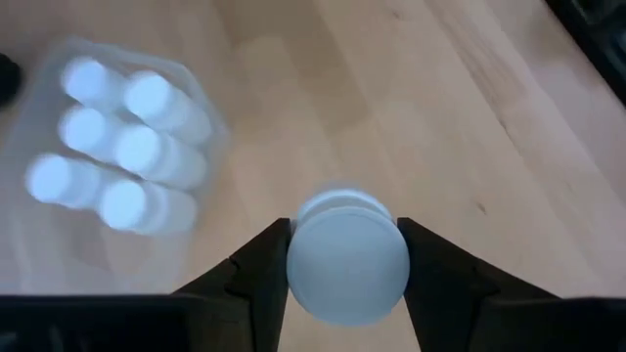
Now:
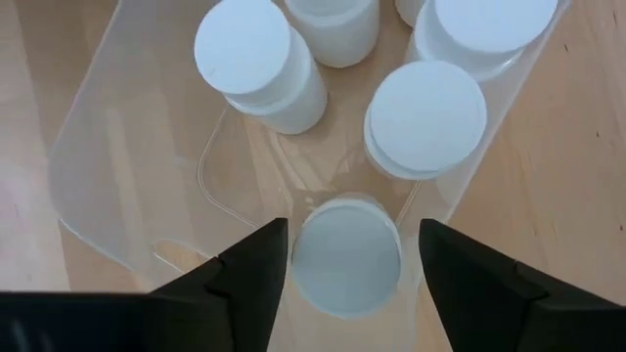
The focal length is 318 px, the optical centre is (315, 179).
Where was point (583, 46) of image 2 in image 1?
[269, 134]
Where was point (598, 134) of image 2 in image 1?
[282, 178]
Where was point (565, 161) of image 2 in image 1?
[269, 196]
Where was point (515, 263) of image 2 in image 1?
on the gripper
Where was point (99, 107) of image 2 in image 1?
[20, 211]
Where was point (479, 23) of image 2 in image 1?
[150, 149]
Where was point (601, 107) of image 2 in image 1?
[282, 164]
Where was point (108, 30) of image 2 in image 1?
[26, 165]
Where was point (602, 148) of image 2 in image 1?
[285, 185]
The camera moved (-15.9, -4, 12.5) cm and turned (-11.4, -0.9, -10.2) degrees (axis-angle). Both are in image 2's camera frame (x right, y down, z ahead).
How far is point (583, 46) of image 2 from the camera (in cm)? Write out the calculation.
Match in image 1: (269, 134)
Lens distortion: small
With the camera's turn undone = (269, 134) rotated by (11.4, 0.9, 10.2) degrees = (287, 60)
Parallax in x = 287 − 583 = -296 px
Pixels from centre = 287 − 315 = -28 px
Depth = (focal length × move right − pixels from centre × move ahead) ÷ parallax = (318 × (-15.9) − (-28) × 12.5) ÷ (-296) = (-5056.2 − (-350)) ÷ (-296) = -4706.2 ÷ (-296) = 15.9 cm
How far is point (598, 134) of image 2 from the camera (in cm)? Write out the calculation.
Match in image 1: (282, 178)
Lens distortion: small
With the camera's turn undone = (282, 178) rotated by (11.4, 0.9, 10.2) degrees = (293, 109)
Parallax in x = 293 − 598 = -305 px
Pixels from centre = 293 − 315 = -22 px
Depth = (focal length × move right − pixels from centre × move ahead) ÷ parallax = (318 × (-15.9) − (-22) × 12.5) ÷ (-305) = (-5056.2 − (-275)) ÷ (-305) = -4781.2 ÷ (-305) = 15.7 cm
